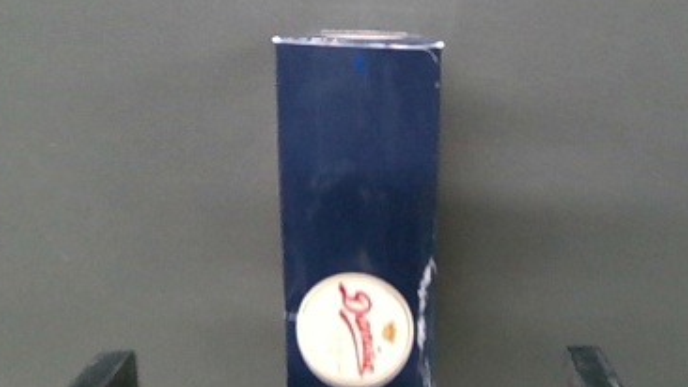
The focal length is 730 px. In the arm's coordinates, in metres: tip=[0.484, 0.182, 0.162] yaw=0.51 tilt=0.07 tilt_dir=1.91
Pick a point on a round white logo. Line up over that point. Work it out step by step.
Round white logo: pixel (358, 303)
Spot straight below the gripper: (351, 292)
Offset right in the picture: about 0.002 m
Offset up in the picture: about -0.003 m
Picture right, in the arm's axes = (cos(yaw), sin(yaw)) = (cos(0.51), sin(0.51)) = (0.873, 0.488)
Picture up, in the arm's axes = (-sin(yaw), cos(yaw)) = (-0.488, 0.873)
Move = offset right * picture right + offset up * picture up = 0.002 * (0.873, 0.488) + (-0.003) * (-0.488, 0.873) = (0.003, -0.002) m
New position = tip + move = (0.484, 0.182) + (0.003, -0.002) = (0.487, 0.180) m
Distance to move = sqrt(0.003^2 + (-0.002)^2) = 0.004 m
Lined up before the move (within 0.02 m)? 0.004 < 0.02, so yes
